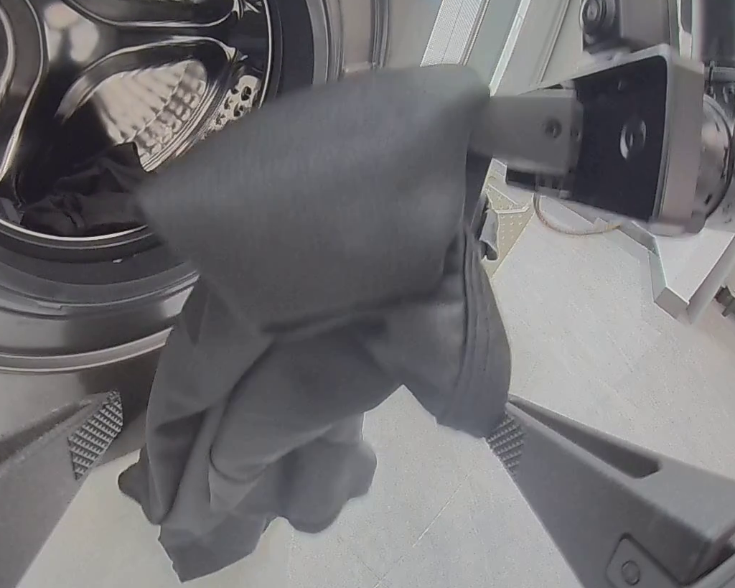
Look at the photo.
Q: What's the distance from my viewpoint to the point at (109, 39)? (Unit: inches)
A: The point at (109, 39) has a depth from the camera of 12.0 inches.
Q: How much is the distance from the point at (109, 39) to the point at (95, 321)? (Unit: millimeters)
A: The distance separating the point at (109, 39) and the point at (95, 321) is roughly 341 millimeters.
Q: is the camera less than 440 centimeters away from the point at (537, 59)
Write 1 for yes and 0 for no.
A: 1
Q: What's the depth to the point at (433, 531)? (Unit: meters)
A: Looking through the camera, the point at (433, 531) is about 0.544 meters away.
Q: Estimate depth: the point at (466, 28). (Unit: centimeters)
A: From the viewpoint of this photo, the point at (466, 28) is 151.0 centimeters away.
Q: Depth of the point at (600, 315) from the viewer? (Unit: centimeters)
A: Relative to the camera, the point at (600, 315) sits at a depth of 127.6 centimeters.
